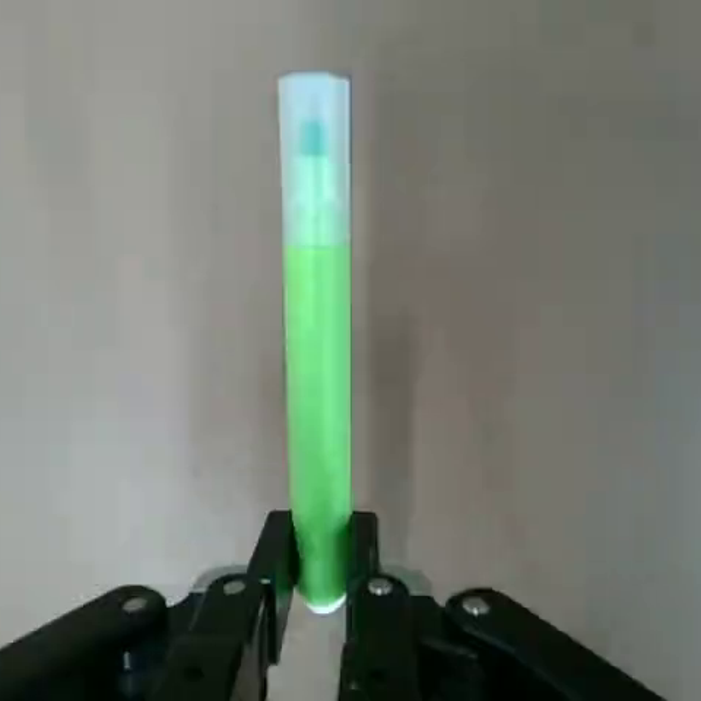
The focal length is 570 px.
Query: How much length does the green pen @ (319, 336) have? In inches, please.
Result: 5.0 inches
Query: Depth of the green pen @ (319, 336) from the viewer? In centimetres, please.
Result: 12.7 centimetres
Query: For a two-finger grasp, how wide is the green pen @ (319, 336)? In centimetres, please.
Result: 1.5 centimetres
